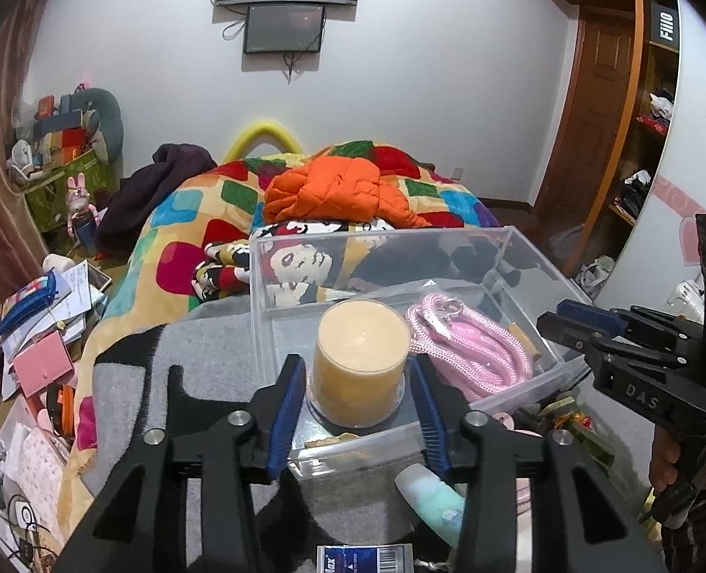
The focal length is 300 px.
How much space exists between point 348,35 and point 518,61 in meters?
1.214

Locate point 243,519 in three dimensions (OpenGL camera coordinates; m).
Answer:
(-0.022, -0.045, -0.042)

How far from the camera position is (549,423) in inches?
6.58

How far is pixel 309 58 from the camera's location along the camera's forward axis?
1.249 meters

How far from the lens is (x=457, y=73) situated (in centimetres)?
143.9

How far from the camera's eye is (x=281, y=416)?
7.8 cm

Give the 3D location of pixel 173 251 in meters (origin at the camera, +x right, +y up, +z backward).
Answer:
(-0.375, 0.073, -0.536)

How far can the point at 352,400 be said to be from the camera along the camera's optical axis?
0.164 m

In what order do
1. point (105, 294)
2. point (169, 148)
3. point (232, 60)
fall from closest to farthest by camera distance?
point (105, 294), point (169, 148), point (232, 60)

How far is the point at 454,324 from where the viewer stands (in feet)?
0.779

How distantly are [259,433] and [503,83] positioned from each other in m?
2.298

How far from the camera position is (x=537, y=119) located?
1732 millimetres

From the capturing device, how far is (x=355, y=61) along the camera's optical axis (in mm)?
1310

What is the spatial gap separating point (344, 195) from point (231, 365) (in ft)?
1.032

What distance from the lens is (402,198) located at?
550 millimetres

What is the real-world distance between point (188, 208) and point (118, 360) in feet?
1.829

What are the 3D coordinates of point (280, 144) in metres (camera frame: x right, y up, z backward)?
(-0.425, 0.824, -1.548)

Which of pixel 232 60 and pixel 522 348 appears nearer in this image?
pixel 522 348

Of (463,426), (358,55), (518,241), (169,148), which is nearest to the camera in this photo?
(463,426)

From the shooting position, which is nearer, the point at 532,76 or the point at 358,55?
the point at 358,55

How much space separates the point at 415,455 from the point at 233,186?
789mm

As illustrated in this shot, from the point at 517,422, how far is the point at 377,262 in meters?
0.176
